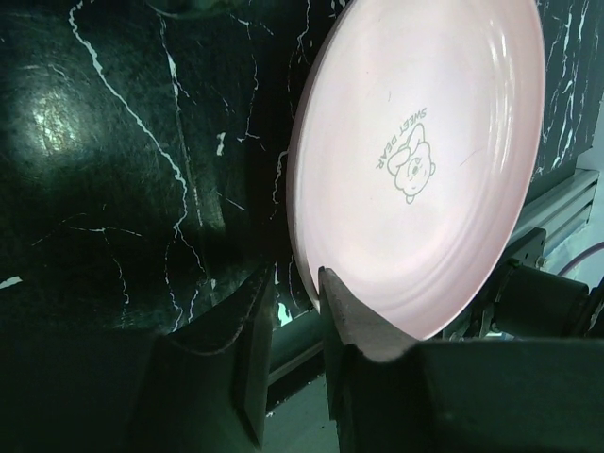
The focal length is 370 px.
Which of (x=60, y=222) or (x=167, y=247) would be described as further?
(x=167, y=247)

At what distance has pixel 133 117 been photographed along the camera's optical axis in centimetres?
11.4

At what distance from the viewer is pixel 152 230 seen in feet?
0.413

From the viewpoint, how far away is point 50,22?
95mm

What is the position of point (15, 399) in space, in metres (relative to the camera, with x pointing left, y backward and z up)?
(0.024, -0.030, -0.014)

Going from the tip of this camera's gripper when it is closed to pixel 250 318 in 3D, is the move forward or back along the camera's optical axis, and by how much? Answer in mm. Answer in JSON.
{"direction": "back", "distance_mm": 58}

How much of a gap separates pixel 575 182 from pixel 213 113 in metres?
0.511

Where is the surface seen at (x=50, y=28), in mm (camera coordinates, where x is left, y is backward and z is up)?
(66, -96, 53)

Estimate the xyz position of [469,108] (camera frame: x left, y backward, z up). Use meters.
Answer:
(-0.096, -0.212, 0.071)

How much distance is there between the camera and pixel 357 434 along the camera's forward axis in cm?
7.0

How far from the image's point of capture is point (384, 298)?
0.686ft

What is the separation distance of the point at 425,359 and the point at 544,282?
0.323m

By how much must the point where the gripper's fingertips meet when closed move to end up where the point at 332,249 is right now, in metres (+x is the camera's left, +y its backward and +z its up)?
(-0.016, -0.027, 0.010)

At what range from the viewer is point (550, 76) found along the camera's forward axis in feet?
1.042

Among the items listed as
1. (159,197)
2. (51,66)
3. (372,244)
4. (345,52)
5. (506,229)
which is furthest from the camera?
(506,229)

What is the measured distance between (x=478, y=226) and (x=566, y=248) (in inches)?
13.35

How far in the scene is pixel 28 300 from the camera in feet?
0.351

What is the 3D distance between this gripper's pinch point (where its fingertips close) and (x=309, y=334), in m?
0.064

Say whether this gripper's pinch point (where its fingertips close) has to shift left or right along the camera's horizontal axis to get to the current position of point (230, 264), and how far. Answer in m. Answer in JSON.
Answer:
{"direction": "left", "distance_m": 0.028}

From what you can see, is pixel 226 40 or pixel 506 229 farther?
pixel 506 229

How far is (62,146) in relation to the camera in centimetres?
10.3

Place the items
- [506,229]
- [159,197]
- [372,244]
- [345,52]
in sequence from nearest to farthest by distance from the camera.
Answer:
[159,197] → [345,52] → [372,244] → [506,229]

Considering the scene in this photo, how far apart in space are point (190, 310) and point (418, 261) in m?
0.141

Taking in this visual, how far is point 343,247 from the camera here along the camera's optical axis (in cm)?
18.4

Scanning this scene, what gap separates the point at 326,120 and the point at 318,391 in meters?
0.145

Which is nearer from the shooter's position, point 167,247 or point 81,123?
point 81,123

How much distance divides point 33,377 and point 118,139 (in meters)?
0.096
